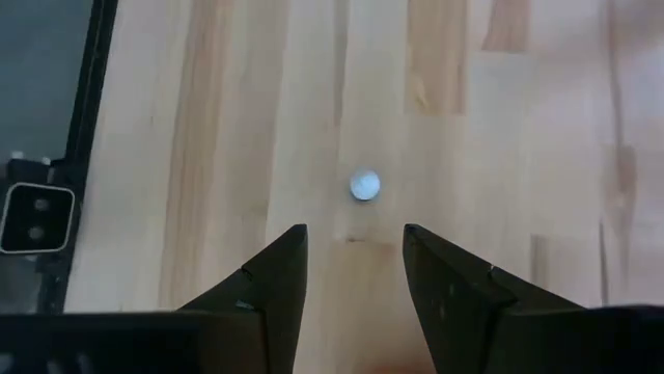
Test: the round cap at column 364, row 186 width greater than 4cm? Return a boolean. -> False
Camera distance of the round cap at column 364, row 186, in cm? No need to be exact. Digits only. -> 23
